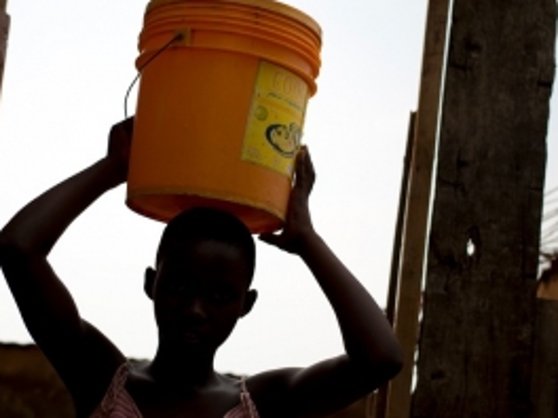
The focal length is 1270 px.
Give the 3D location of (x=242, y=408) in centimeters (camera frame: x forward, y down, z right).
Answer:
(259, 40, -8)

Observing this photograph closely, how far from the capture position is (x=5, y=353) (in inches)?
276

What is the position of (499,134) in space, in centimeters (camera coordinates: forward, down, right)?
(420, -25, 72)

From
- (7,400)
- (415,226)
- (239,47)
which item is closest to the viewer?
(239,47)

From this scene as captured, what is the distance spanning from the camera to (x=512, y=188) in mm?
4187

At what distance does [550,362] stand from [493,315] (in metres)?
0.67

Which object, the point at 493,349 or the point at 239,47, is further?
the point at 493,349

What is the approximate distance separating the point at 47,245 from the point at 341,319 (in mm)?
632

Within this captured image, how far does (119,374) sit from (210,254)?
0.32 metres

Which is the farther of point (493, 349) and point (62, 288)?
point (493, 349)

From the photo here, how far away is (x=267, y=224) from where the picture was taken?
9.04 feet

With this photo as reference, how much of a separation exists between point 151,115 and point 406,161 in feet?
6.87

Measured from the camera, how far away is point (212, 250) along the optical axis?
2519 millimetres

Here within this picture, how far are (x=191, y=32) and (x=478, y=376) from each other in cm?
195

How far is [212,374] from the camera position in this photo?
2686 mm

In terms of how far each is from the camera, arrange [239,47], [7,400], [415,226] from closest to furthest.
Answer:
1. [239,47]
2. [415,226]
3. [7,400]

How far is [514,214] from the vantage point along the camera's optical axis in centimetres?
418

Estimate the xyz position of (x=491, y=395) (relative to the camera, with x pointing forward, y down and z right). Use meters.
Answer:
(4.16, 0.60, 0.68)

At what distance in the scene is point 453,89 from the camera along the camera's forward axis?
13.7ft

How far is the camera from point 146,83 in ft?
8.92

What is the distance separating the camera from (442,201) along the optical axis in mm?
4163

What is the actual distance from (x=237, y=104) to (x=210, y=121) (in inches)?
2.8

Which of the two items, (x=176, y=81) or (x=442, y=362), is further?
(x=442, y=362)
